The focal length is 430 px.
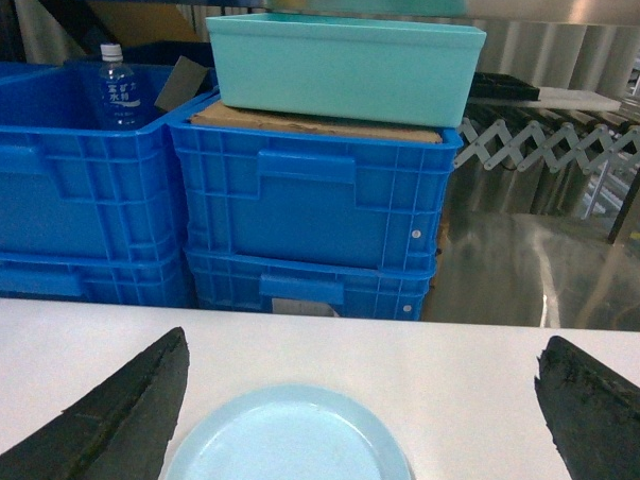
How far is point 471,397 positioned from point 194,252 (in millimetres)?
353

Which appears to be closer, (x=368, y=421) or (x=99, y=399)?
(x=99, y=399)

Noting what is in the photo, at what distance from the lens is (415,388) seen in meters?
0.420

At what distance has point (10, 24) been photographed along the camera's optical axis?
1076 millimetres

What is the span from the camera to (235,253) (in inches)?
20.80

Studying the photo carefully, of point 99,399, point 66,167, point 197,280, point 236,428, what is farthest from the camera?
point 197,280

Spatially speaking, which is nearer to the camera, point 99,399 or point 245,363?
point 99,399

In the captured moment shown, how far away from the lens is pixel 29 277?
509mm

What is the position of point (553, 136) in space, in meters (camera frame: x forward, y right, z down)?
(1.323, 0.728, -0.323)

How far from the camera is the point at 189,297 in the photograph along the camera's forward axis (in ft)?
1.924

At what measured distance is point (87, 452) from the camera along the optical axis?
6.4 centimetres

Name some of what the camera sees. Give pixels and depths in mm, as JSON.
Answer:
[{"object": "blue tray", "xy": [288, 447], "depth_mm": 355}, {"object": "turquoise box", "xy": [345, 65], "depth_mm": 483}]

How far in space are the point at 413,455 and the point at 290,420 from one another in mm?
110

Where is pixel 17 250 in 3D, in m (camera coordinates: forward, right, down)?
(0.508, -0.359, 0.012)

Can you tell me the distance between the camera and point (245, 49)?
500mm

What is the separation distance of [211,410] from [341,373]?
133 millimetres

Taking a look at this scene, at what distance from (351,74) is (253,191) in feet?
0.571

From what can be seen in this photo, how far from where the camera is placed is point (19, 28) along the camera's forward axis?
1108mm
